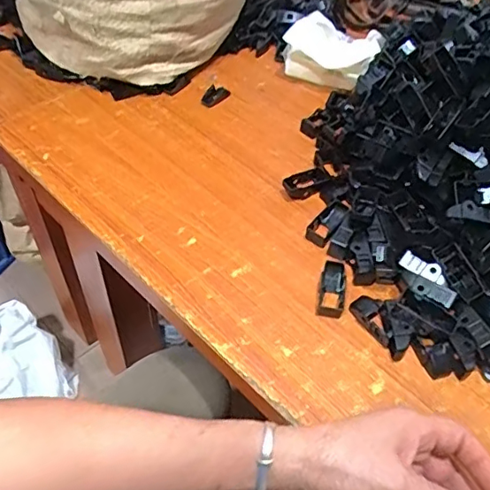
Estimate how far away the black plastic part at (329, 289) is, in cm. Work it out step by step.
Edge pixels: (334, 260), (329, 317)
True size ≈ 5.1 cm
Size in the image = sqrt((334 - 329)^2 + (317 - 260)^2) = 57 px
Focal length ≈ 520 px
Distance = focal length * true size / size in the image = 520 * 5.1 / 57 = 46.5 cm
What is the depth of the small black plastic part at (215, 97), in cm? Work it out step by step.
Edge pixels: (204, 106), (223, 87)
True size ≈ 3.3 cm
Size in the image = sqrt((223 - 204)^2 + (106 - 87)^2) = 27 px
Distance = focal length * true size / size in the image = 520 * 3.3 / 27 = 63.6 cm
